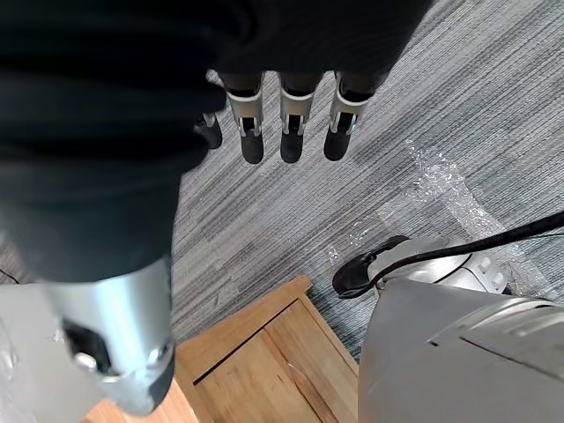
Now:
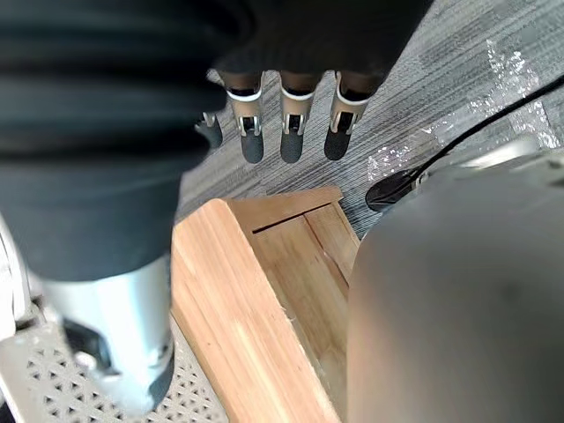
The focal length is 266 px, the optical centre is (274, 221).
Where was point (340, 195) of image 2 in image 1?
[308, 284]
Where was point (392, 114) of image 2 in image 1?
[340, 205]
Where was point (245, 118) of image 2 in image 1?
on the gripper
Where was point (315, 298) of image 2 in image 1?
out of view
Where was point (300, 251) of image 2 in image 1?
[259, 378]
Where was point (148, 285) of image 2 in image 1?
on the gripper
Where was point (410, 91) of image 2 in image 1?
[350, 185]
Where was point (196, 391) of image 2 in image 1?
out of view
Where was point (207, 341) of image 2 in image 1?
out of view
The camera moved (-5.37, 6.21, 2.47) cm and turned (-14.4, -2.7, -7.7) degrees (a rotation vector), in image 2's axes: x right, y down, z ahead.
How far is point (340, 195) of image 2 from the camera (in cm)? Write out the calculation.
Match in image 1: (308, 284)
Lens distortion: small
With the camera's turn undone = (308, 284) rotated by (14.4, 2.7, 7.7) degrees = (316, 221)
Parallax in y = 221 - 195 = 26 px
Pixels from centre = 221 - 221 = 0 px
Depth = (focal length × move down - pixels from centre × move ahead) / parallax = (266 × 6.21 - 0 × 2.47) / 26 = (1651.86 - 0) / 26 = 1651.86 / 26 = 63.5 cm
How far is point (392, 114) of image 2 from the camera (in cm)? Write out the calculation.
Match in image 1: (340, 205)
Lens distortion: small
With the camera's turn undone = (340, 205) rotated by (14.4, 2.7, 7.7) degrees = (363, 146)
Parallax in y = 146 - 114 = 32 px
Pixels from centre = 146 - 221 = -75 px
Depth = (focal length × move down - pixels from centre × move ahead) / parallax = (266 × 6.21 - (-75) × 2.47) / 32 = (1651.86 - (-185.25)) / 32 = 1837.11 / 32 = 57.4 cm
